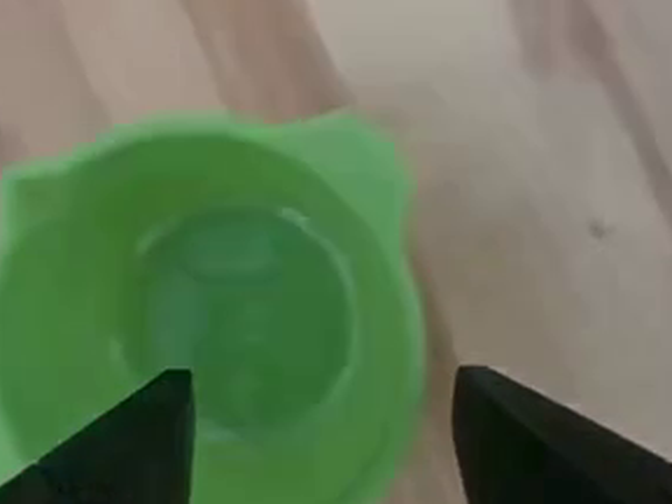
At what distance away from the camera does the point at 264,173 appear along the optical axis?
0.13m

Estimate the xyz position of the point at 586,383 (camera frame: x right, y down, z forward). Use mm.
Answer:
(46, 25, 147)

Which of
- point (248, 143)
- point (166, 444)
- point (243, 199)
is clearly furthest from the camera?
point (243, 199)

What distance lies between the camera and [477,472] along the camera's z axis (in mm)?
98

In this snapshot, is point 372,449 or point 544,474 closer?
point 544,474

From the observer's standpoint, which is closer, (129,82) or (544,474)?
(544,474)

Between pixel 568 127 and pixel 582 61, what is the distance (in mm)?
12

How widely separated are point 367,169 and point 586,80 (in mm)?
56

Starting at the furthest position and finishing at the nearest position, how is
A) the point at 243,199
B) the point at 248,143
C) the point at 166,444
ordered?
the point at 243,199, the point at 248,143, the point at 166,444

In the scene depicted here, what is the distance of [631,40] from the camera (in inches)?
5.69

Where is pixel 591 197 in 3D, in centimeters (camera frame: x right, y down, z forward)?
(4.6, -1.0, 14.6)

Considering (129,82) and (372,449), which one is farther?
(129,82)

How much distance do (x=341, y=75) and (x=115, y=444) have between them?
3.74 inches

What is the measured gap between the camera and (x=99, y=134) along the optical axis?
0.16m

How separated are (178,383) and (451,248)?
69mm

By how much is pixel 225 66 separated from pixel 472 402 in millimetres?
87

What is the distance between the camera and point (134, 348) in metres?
0.15

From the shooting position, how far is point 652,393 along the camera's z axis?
14.6cm

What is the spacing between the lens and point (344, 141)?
0.11 metres

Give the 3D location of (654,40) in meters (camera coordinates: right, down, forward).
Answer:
(0.057, -0.038, 0.144)

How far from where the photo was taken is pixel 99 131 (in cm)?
15.6

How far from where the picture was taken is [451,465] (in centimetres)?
15.0

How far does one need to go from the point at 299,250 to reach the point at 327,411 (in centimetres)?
3.1
